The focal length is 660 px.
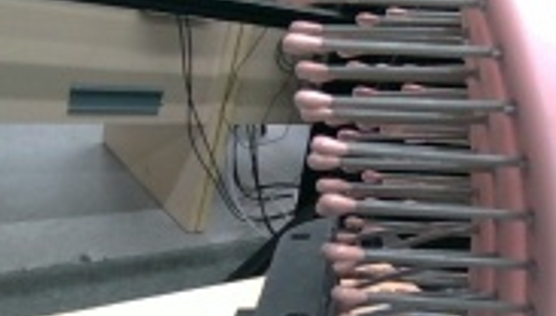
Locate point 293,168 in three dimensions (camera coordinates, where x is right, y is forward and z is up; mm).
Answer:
(54, 2168, -38)

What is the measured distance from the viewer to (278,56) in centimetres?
174.1

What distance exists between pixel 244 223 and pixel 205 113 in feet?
1.209

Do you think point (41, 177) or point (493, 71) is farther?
point (41, 177)

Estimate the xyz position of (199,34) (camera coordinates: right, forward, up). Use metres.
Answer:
(-0.175, 1.595, 0.278)

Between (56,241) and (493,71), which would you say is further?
(56,241)

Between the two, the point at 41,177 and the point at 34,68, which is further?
the point at 41,177

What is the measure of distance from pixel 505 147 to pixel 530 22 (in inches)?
0.55

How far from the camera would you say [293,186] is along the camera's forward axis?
209.9 centimetres

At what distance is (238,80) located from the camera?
1.713 m

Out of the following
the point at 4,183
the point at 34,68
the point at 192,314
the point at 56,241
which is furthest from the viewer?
the point at 4,183

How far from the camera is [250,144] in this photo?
1975mm

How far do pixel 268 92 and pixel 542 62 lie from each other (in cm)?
171.8

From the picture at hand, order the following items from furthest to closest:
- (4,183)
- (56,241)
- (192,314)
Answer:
(4,183) → (56,241) → (192,314)

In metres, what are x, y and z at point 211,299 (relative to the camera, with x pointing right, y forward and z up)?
(-0.057, 0.573, -0.123)

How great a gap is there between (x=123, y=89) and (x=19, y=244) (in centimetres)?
43.5

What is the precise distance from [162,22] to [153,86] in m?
0.150

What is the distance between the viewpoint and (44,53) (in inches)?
56.18

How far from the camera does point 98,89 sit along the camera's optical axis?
152.6cm

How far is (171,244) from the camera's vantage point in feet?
5.716

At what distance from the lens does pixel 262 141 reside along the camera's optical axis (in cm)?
215.9

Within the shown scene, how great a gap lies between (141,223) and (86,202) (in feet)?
0.523

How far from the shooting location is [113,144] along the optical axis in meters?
2.122
